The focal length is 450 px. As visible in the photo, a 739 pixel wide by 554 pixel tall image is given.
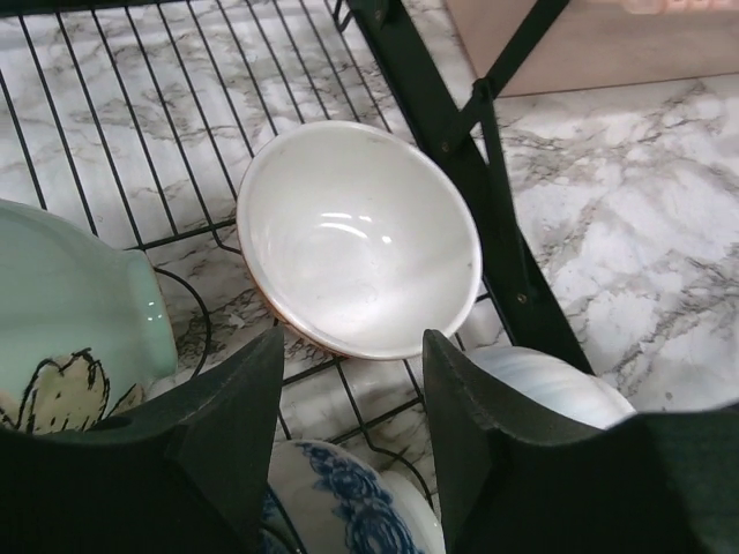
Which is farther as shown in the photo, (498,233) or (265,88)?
(265,88)

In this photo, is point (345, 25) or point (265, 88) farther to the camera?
point (345, 25)

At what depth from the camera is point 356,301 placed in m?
0.242

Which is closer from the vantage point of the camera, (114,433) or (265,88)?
(114,433)

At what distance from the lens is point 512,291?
248 mm

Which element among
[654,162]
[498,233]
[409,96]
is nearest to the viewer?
[498,233]

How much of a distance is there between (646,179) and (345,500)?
1.202ft

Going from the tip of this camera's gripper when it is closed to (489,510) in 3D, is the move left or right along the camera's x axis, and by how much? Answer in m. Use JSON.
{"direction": "right", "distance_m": 0.024}

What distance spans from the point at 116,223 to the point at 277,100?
12.9cm

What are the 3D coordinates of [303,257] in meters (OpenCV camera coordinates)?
(-0.037, -0.013, 0.241)

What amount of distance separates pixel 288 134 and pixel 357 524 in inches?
6.48

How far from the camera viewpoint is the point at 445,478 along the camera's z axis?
0.104 metres

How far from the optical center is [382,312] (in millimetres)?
240

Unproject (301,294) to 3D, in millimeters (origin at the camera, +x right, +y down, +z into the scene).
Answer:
(-37, 6, 234)

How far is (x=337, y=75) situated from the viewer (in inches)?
12.54

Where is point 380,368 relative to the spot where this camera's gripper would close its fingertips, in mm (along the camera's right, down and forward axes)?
(11, 32, 117)

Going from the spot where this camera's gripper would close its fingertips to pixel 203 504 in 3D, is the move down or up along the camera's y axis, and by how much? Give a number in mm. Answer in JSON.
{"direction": "down", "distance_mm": 20}

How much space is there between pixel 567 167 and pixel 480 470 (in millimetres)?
335

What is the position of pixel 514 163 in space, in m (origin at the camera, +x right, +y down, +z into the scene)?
(0.106, -0.090, 0.340)

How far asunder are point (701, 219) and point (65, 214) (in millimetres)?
466

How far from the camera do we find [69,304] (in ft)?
0.439

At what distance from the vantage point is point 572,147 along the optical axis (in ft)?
1.187

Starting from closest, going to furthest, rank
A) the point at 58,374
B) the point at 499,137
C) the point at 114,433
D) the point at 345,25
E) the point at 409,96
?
the point at 114,433 < the point at 58,374 < the point at 499,137 < the point at 409,96 < the point at 345,25

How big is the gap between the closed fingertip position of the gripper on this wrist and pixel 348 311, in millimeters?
90

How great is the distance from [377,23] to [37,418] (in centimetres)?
27.0

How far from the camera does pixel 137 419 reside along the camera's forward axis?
3.03 inches

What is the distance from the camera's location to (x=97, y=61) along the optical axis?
0.273 m
